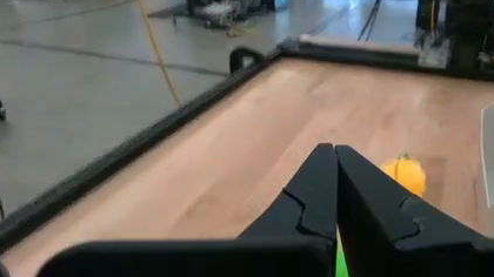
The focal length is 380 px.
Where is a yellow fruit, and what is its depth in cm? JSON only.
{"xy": [402, 169], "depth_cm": 36.5}
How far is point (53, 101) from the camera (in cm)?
262.2
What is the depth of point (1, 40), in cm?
409.8
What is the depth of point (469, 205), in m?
0.38
